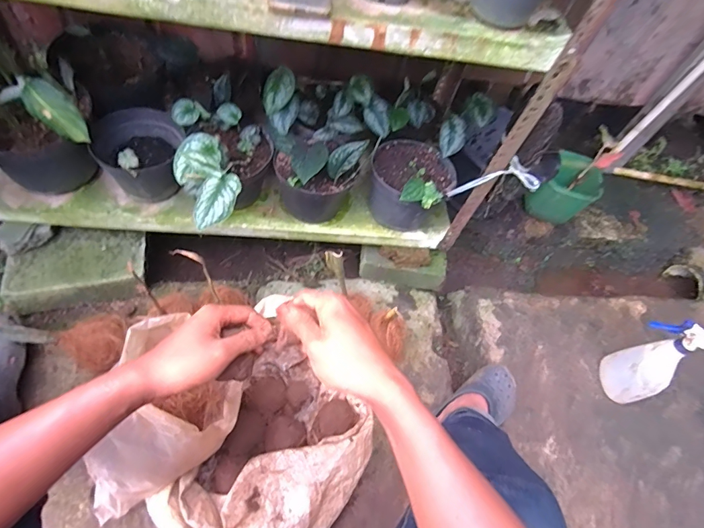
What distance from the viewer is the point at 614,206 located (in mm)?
1353

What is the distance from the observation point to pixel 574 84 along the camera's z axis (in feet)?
3.834

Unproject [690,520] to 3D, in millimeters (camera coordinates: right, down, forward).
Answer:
(709, 539, 879)

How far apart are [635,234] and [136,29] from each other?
1469 mm

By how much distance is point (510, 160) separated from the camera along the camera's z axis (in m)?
0.726

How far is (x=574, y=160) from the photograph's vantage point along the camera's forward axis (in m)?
1.235

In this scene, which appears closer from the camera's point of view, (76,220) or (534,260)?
(76,220)

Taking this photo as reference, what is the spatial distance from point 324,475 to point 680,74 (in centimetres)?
128.9

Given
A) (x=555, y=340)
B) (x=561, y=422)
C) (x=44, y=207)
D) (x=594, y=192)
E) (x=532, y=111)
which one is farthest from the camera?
(x=594, y=192)

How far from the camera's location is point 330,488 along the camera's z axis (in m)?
0.695

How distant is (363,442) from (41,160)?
0.794 m

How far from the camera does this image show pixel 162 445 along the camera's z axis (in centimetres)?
56.4

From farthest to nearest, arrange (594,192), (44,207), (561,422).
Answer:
(594,192) > (561,422) > (44,207)

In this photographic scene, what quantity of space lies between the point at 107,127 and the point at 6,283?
36.6 cm

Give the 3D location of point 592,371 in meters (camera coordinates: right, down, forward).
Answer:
(0.585, 0.262, 1.011)

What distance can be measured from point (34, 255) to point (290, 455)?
0.662 m

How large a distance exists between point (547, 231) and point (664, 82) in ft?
1.563

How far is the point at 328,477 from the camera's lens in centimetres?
69.4

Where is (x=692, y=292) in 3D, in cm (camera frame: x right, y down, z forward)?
(110.4, 9.3, 136.0)

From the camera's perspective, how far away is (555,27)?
1.973 ft

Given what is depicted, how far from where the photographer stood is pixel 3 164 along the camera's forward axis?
69.2 cm

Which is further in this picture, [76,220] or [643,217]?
[643,217]

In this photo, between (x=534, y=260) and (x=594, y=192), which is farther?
(x=534, y=260)
